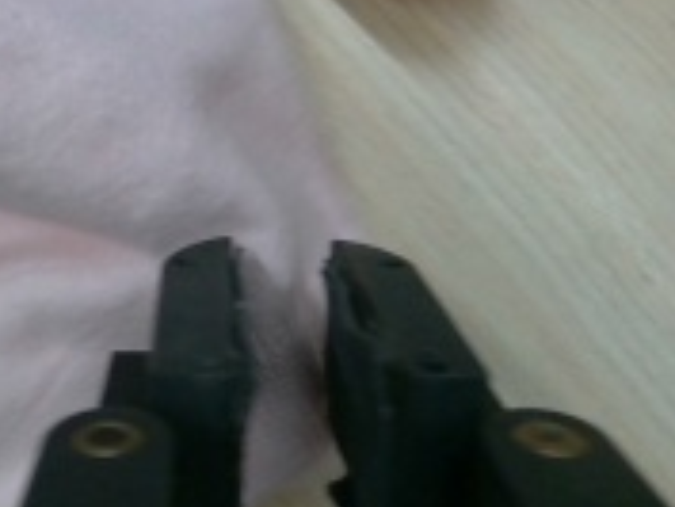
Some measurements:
sensor-to-spot at pixel 531,390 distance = 13.0cm
nearest to cam (the spot at pixel 528,432|the spot at pixel 47,245) = the spot at pixel 528,432
the spot at pixel 486,470 → the spot at pixel 531,390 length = 6.2cm
the spot at pixel 486,470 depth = 7.0cm
the spot at pixel 24,139/the spot at pixel 360,135 farther from lens = the spot at pixel 360,135
